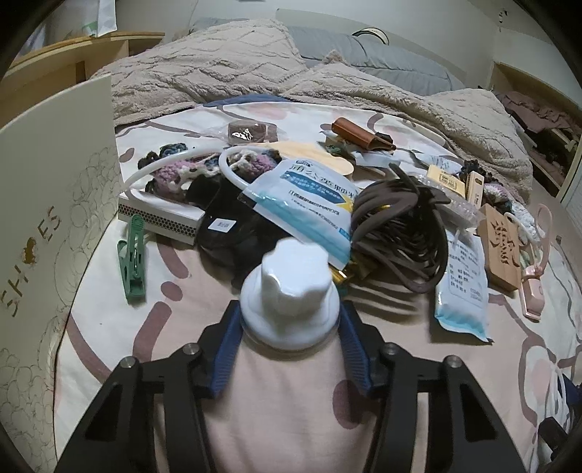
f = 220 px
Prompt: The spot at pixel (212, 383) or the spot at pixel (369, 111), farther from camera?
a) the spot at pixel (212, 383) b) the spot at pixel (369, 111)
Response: b

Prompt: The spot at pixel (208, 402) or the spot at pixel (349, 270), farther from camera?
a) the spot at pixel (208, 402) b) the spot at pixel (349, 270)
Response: b

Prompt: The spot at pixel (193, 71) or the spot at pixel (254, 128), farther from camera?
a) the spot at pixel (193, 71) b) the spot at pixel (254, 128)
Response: a

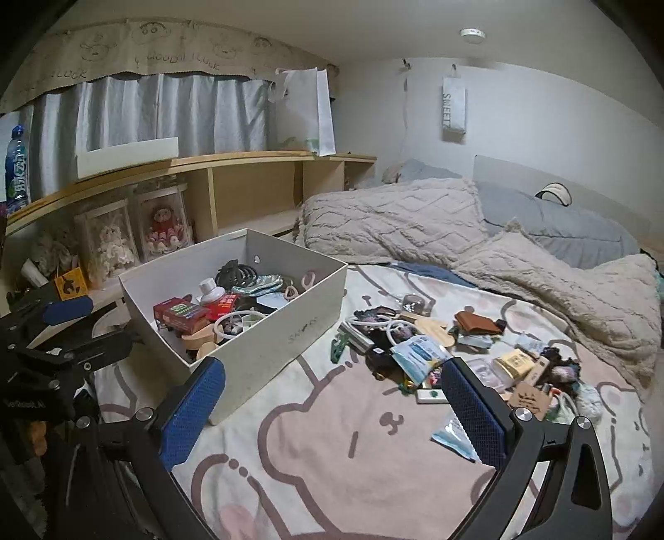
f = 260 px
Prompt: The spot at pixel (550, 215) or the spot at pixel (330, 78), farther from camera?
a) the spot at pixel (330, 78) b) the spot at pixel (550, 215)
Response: a

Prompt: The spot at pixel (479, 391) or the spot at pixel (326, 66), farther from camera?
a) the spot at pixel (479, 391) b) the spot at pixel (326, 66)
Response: b

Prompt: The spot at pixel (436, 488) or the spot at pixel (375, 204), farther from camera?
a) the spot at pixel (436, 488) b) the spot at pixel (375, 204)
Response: b

